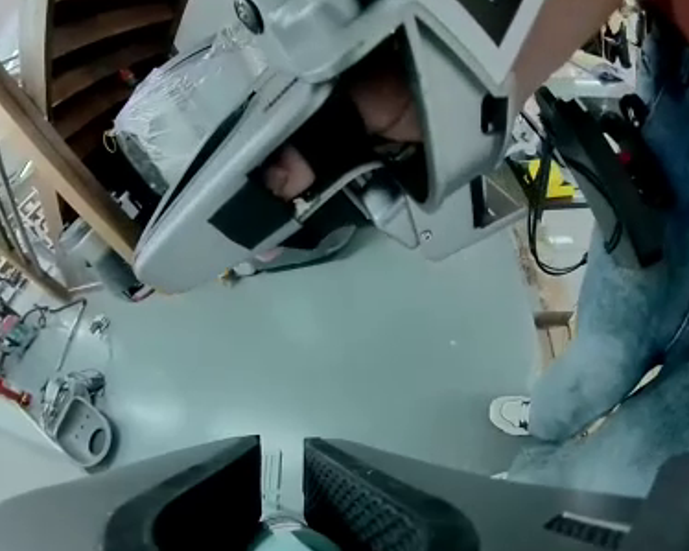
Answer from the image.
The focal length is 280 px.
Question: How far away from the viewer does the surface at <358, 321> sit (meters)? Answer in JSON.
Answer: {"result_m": 1.218}

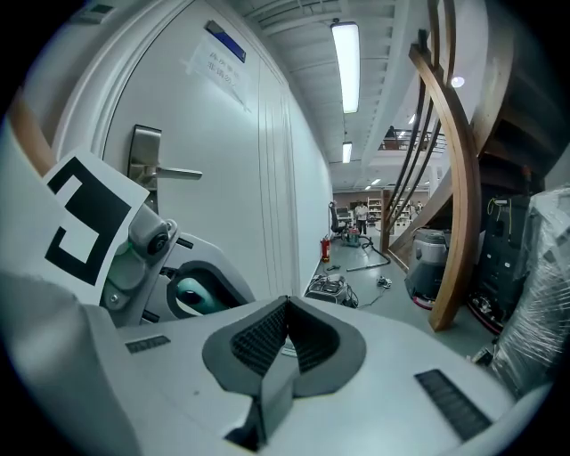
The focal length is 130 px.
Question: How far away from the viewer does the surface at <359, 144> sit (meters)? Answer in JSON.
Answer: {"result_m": 3.005}

